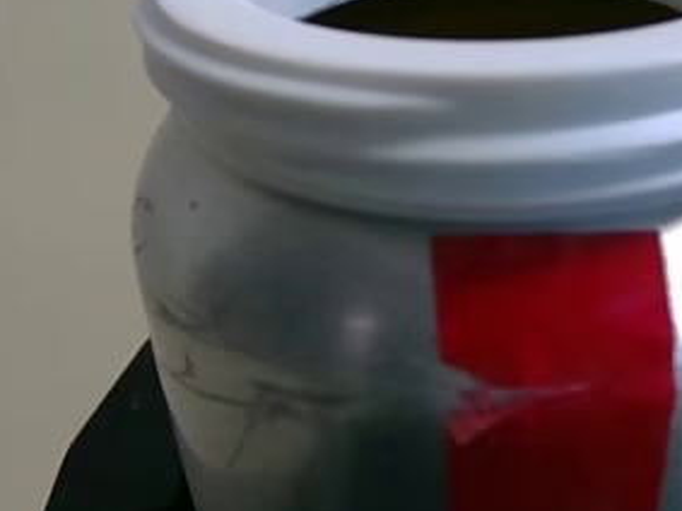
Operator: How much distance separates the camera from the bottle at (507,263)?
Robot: 62 millimeters
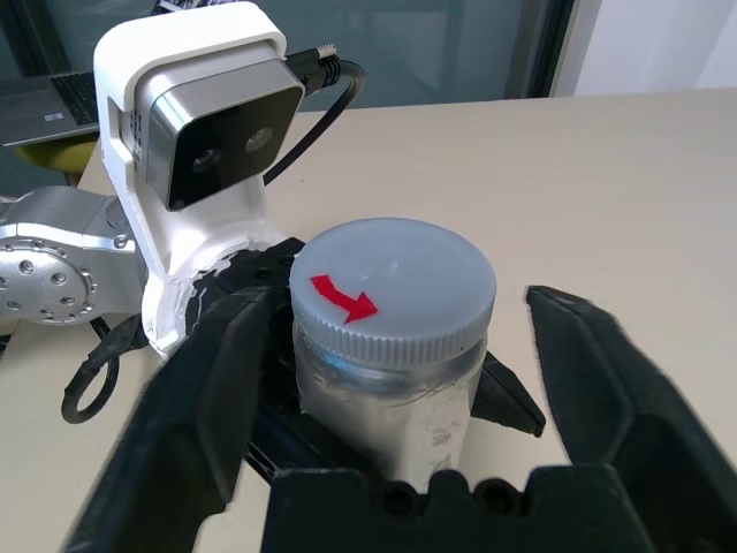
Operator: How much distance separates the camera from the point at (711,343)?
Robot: 306 millimeters
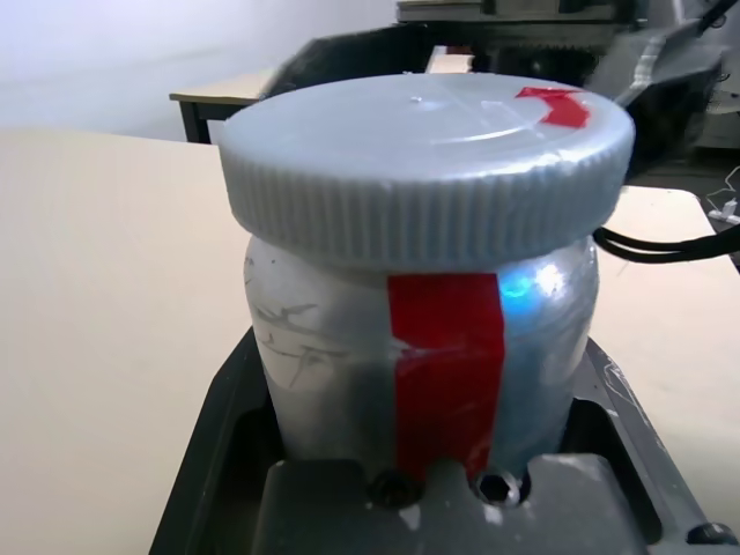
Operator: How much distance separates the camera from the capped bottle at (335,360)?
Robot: 62 millimeters
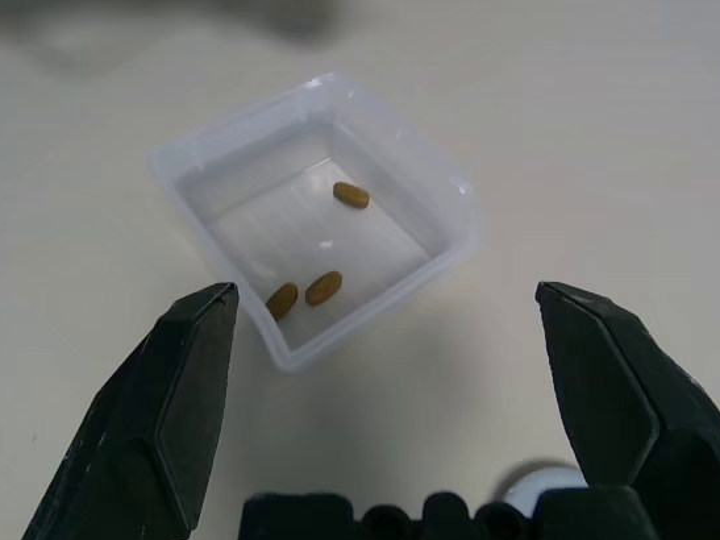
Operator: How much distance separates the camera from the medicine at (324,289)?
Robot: 195 millimeters
